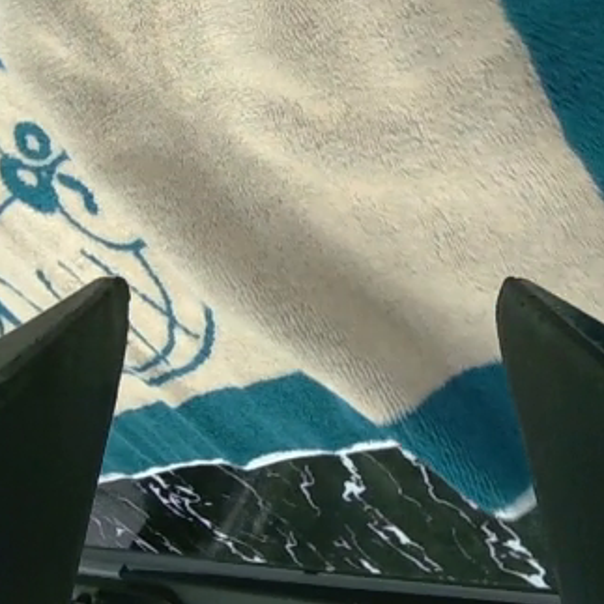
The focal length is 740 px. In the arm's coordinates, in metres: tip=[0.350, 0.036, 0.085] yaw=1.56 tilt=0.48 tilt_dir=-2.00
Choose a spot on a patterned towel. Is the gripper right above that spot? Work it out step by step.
Patterned towel: pixel (315, 38)
Spot straight below the gripper: (426, 114)
Error right in the picture ≈ -0.032 m
Error up in the picture ≈ 0.017 m
Picture right, in the arm's axes = (cos(yaw), sin(yaw)) = (cos(1.56), sin(1.56)) = (0.011, 1.000)
Picture up, in the arm's axes = (-sin(yaw), cos(yaw)) = (-1.000, 0.011)
Move = error right × picture right + error up × picture up = -0.032 × (0.011, 1.000) + 0.017 × (-1.000, 0.011) = (-0.017, -0.032) m
Target = tip + move = (0.350, 0.036) + (-0.017, -0.032) = (0.333, 0.004) m
Length of the move = √((-0.017)² + (-0.032)²) = 0.036 m
Lined up (within 0.02 m)? 0.036 ≥ 0.02, so no
